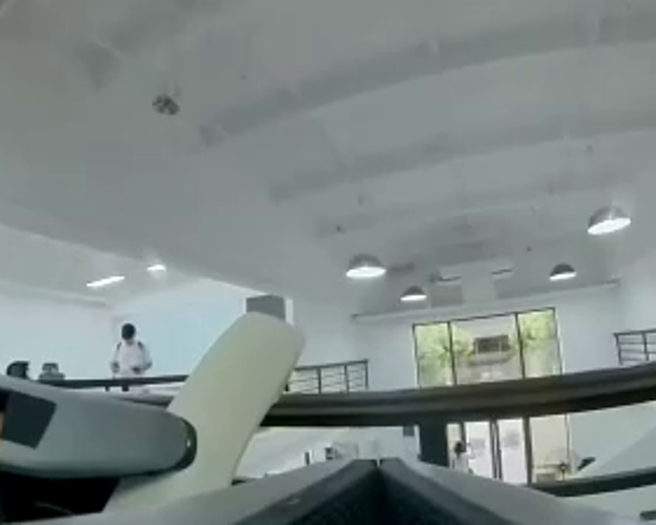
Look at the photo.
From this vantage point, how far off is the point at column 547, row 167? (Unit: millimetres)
Maybe 4374 millimetres.

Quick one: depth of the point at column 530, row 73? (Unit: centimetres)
The point at column 530, row 73 sits about 308.8 centimetres away.

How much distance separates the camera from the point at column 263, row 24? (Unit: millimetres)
Maybe 2713 millimetres.

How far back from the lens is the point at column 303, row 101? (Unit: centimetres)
Looks like 366.9 centimetres.

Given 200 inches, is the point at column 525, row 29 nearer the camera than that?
Yes.

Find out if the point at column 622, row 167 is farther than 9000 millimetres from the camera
No.

